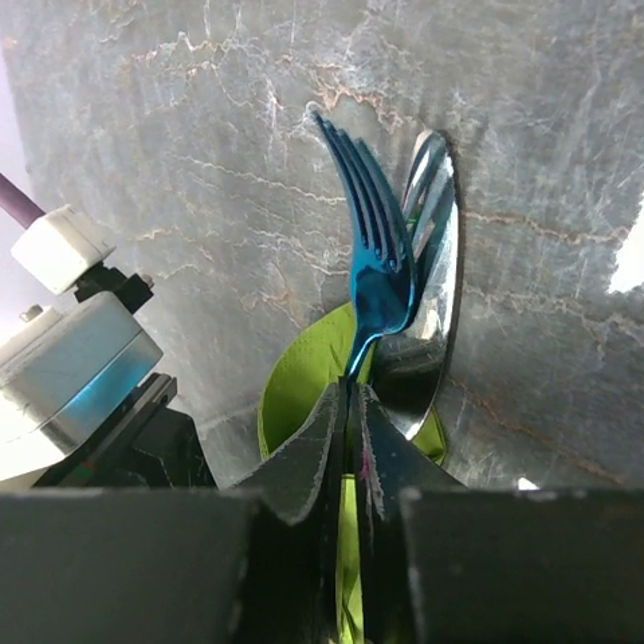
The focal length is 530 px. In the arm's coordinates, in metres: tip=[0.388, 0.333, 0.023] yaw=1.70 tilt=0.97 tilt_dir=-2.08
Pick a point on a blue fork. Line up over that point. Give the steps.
Blue fork: at (381, 267)
Where the gripper would land: (379, 384)
Error right in the picture ≈ 0.009 m
Error up in the picture ≈ 0.038 m
Picture right, in the arm's axes = (cos(yaw), sin(yaw)) = (cos(1.70), sin(1.70)) = (-0.129, 0.992)
Picture up, in the arm's axes = (-sin(yaw), cos(yaw)) = (-0.992, -0.129)
Move = error right * picture right + error up * picture up = 0.009 * (-0.129, 0.992) + 0.038 * (-0.992, -0.129) = (-0.039, 0.004) m
Goal = tip + move = (0.388, 0.333) + (-0.039, 0.004) = (0.349, 0.337) m
Length of the move = sqrt((-0.039)^2 + 0.004^2) = 0.039 m
Already lined up (within 0.02 m)? 0.039 >= 0.02, so no
